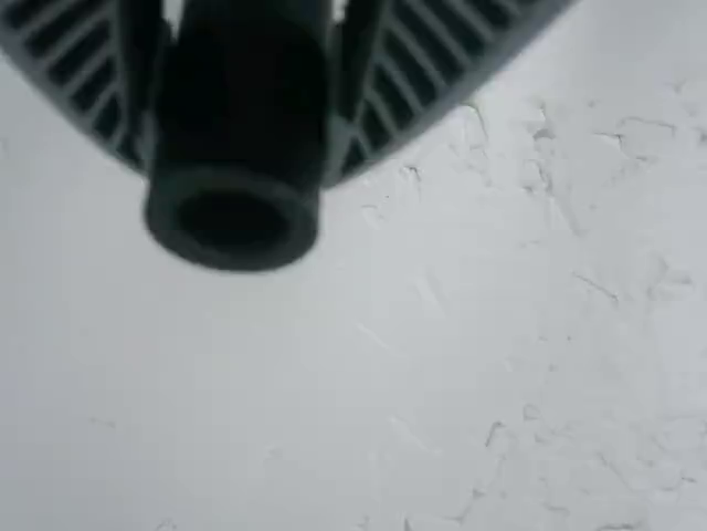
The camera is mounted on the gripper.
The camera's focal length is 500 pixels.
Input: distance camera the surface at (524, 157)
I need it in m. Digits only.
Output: 0.240
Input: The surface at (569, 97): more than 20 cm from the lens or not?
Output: yes
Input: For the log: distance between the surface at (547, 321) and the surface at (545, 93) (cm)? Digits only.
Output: 10.9
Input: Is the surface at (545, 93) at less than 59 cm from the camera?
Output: yes
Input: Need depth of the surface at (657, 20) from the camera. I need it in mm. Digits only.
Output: 236
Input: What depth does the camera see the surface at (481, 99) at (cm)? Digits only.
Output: 24.0
